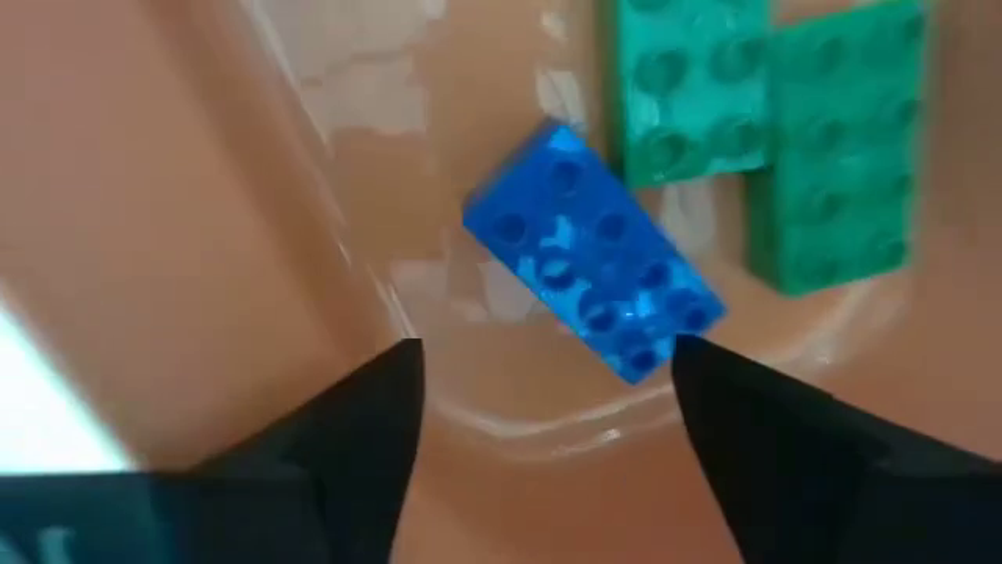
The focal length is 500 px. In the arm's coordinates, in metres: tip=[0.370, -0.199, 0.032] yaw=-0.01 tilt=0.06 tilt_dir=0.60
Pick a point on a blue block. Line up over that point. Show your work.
Blue block: pixel (555, 216)
Going straight down, the gripper lands at: (530, 302)
Gap right in the image ~ 0.004 m
Gap up in the image ~ 0.028 m
Image right, in the arm's axes = (cos(yaw), sin(yaw)) = (cos(-0.01), sin(-0.01)) = (1.000, -0.010)
Image up, in the arm's axes = (-sin(yaw), cos(yaw)) = (0.010, 1.000)
Move = gap right * image right + gap up * image up = 0.004 * (1.000, -0.010) + 0.028 * (0.010, 1.000) = (0.004, 0.028) m
Goal = tip + move = (0.370, -0.199) + (0.004, 0.028) = (0.374, -0.171) m
Distance to move = sqrt(0.004**2 + 0.028**2) = 0.028 m
Lined up before the move (within 0.02 m)? 0.028 >= 0.02, so no
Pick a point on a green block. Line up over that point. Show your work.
Green block: pixel (686, 88)
Going straight down, the gripper lands at: (530, 302)
Gap right in the image ~ 0.034 m
Gap up in the image ~ 0.058 m
Image right, in the arm's axes = (cos(yaw), sin(yaw)) = (cos(-0.01), sin(-0.01)) = (1.000, -0.010)
Image up, in the arm's axes = (-sin(yaw), cos(yaw)) = (0.010, 1.000)
Move = gap right * image right + gap up * image up = 0.034 * (1.000, -0.010) + 0.058 * (0.010, 1.000) = (0.035, 0.058) m
Goal = tip + move = (0.370, -0.199) + (0.035, 0.058) = (0.405, -0.141) m
Distance to move = sqrt(0.035**2 + 0.058**2) = 0.068 m
Lined up before the move (within 0.02 m)? 0.068 >= 0.02, so no
